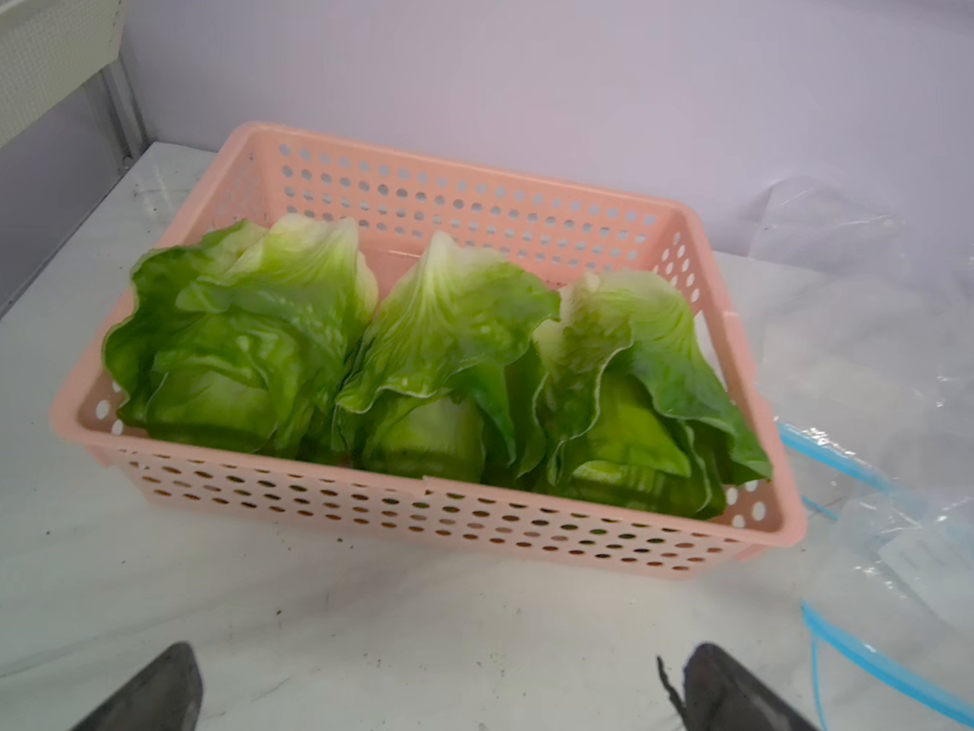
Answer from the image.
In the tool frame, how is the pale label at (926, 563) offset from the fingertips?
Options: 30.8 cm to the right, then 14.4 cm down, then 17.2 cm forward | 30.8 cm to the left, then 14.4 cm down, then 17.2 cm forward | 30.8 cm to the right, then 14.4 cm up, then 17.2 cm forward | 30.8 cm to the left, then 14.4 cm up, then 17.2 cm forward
30.8 cm to the right, then 14.4 cm down, then 17.2 cm forward
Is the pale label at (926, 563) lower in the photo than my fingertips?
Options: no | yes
no
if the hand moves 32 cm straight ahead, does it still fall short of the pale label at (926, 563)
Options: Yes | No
No
